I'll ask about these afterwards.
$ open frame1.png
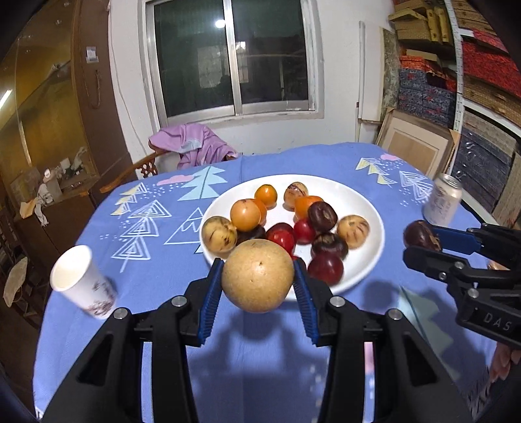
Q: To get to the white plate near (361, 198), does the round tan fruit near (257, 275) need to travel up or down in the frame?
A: Up
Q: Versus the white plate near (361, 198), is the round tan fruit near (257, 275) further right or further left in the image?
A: Left
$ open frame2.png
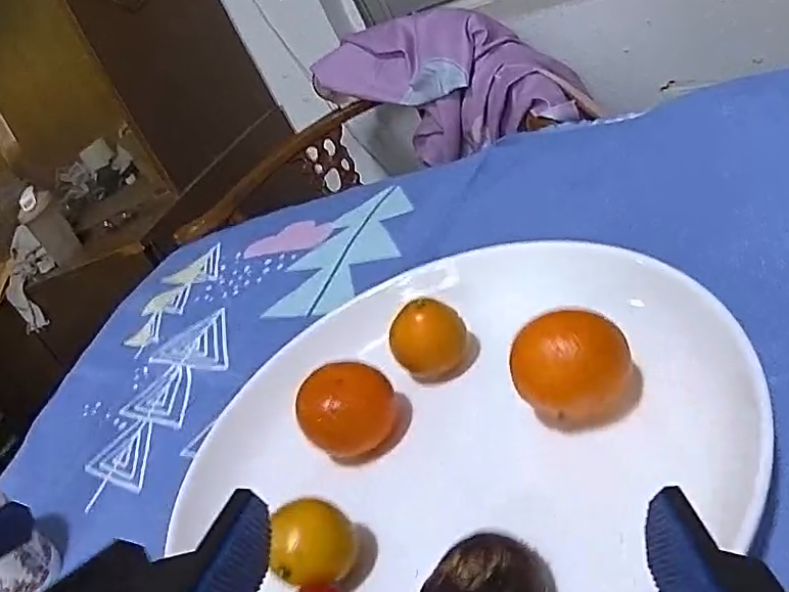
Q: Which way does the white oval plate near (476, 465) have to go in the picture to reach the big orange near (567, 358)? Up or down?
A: Up
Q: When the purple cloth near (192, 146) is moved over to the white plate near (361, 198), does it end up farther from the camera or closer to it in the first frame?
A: Closer
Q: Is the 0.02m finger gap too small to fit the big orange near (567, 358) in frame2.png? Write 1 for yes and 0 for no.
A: 1
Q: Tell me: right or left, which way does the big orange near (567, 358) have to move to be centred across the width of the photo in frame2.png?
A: Left
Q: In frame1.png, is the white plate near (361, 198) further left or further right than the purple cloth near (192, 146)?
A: Right
